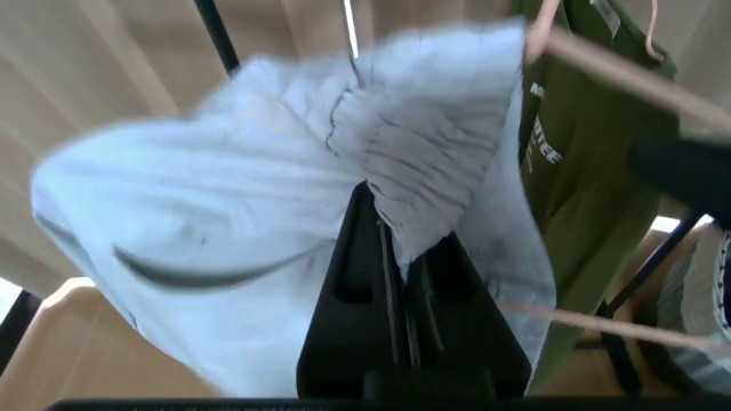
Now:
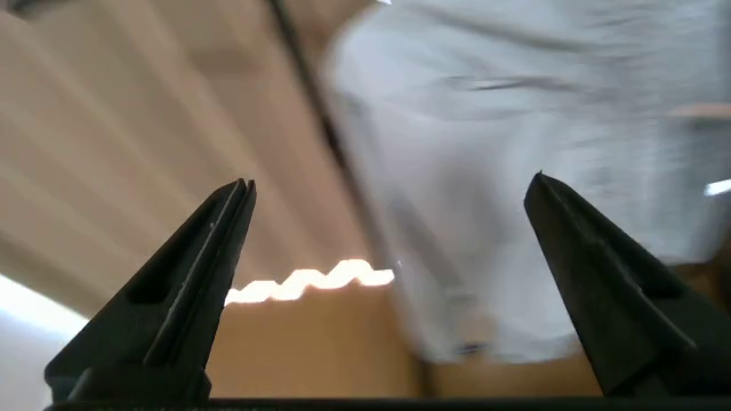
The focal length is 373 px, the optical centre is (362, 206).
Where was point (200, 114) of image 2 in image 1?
[140, 87]
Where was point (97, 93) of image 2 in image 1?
[17, 46]
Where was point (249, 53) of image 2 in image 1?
[198, 30]
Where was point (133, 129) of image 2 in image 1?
[62, 92]
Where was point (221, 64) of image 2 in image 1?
[165, 38]
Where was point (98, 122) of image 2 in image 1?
[20, 79]
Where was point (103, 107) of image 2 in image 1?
[25, 64]
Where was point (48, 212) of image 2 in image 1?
out of view
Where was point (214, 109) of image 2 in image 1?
[156, 83]
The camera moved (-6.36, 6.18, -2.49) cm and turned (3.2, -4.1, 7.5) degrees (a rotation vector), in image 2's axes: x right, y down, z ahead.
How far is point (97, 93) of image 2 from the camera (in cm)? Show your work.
Same point in image 1: (17, 46)
Lens distortion: small
Without the rotation = (17, 46) rotated by (-3.2, 4.1, -7.5) degrees = (54, 120)
Parallax in x = 54 − 97 = -43 px
Pixels from centre = 54 − 362 = -308 px
Depth = (focal length × move right − pixels from centre × move ahead) / parallax = (373 × (-6.36) − (-308) × (-2.49)) / (-43) = (-2372.28 − 766.92) / (-43) = -3139.2 / (-43) = 73.0 cm
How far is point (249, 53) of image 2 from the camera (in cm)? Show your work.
Same point in image 1: (198, 30)
Lens distortion: small
Without the rotation = (198, 30) rotated by (-3.2, 4.1, -7.5) degrees = (213, 79)
Parallax in x = 213 − 249 = -36 px
Pixels from centre = 213 − 362 = -149 px
Depth = (focal length × move right − pixels from centre × move ahead) / parallax = (373 × (-6.36) − (-149) × (-2.49)) / (-36) = (-2372.28 − 371.01) / (-36) = -2743.29 / (-36) = 76.2 cm
